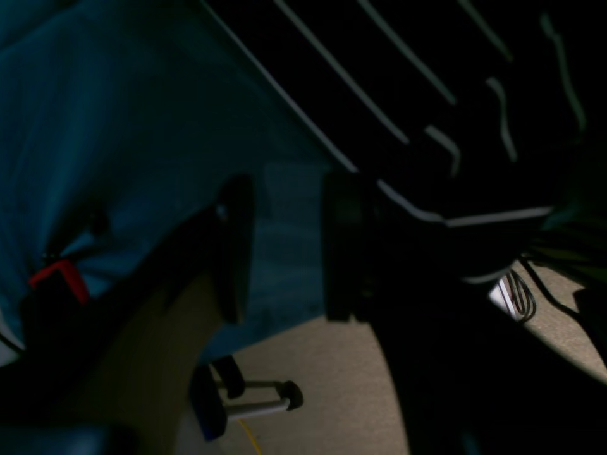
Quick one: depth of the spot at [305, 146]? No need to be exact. 7 inches.
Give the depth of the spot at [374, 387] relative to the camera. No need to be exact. 41 inches.
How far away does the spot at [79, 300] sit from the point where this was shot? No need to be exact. 8 inches.
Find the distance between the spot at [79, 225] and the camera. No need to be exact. 8 inches.
